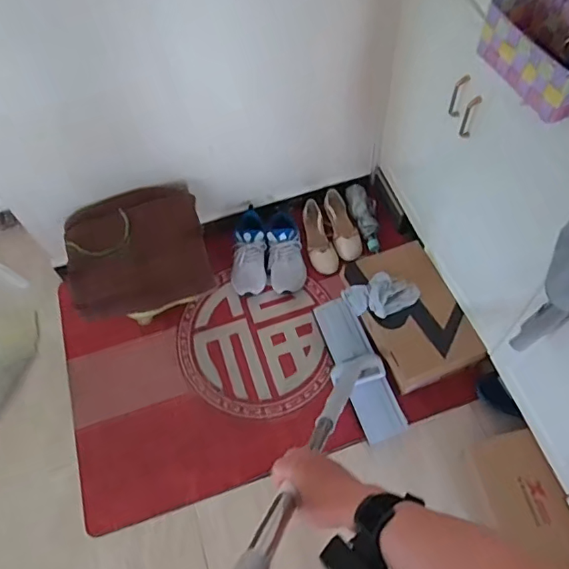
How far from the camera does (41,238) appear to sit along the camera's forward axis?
1.525m

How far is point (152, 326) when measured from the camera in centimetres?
162.3

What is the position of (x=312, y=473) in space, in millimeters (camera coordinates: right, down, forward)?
(31, 210, 563)

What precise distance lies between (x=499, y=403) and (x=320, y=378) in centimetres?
48.8

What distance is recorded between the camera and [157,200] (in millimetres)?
1388

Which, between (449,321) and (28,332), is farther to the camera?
(28,332)

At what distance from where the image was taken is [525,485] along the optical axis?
1.215 meters

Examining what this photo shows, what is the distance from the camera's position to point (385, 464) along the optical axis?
1356mm

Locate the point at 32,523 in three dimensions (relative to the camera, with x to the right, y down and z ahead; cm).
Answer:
(-65.5, 62.2, 132.0)

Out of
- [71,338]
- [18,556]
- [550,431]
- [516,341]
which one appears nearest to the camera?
[516,341]

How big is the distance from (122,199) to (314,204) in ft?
2.100

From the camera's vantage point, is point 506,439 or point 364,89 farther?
point 364,89

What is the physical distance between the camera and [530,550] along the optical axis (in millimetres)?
1157

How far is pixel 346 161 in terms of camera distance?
5.428ft

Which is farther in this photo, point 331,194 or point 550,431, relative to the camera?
point 331,194

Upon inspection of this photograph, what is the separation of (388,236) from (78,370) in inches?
45.37

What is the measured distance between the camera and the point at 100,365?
61.31 inches

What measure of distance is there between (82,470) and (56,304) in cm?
56.1

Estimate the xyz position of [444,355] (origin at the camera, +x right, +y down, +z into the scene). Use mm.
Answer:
(433, 192, 1371)

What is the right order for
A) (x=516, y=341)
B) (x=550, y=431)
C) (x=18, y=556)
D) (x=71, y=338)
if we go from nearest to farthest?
(x=516, y=341)
(x=550, y=431)
(x=18, y=556)
(x=71, y=338)

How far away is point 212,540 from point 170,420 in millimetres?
343

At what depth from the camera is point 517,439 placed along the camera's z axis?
1.262 m
